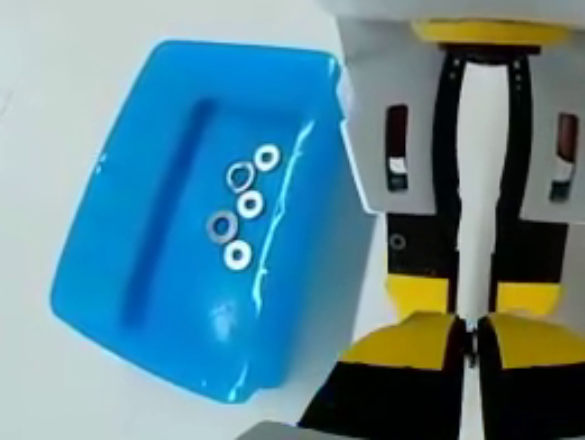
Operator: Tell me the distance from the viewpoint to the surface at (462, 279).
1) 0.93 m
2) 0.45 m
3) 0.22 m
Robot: 3)
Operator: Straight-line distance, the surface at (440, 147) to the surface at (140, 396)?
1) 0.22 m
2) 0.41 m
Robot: 1)
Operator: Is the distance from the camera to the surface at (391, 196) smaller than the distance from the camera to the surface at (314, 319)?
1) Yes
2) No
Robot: 1)
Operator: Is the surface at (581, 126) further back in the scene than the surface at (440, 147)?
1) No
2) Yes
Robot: 1)
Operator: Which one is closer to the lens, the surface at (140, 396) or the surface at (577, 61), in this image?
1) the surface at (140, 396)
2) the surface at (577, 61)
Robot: 2)
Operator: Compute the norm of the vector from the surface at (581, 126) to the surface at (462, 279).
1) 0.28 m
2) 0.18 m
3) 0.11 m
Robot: 3)
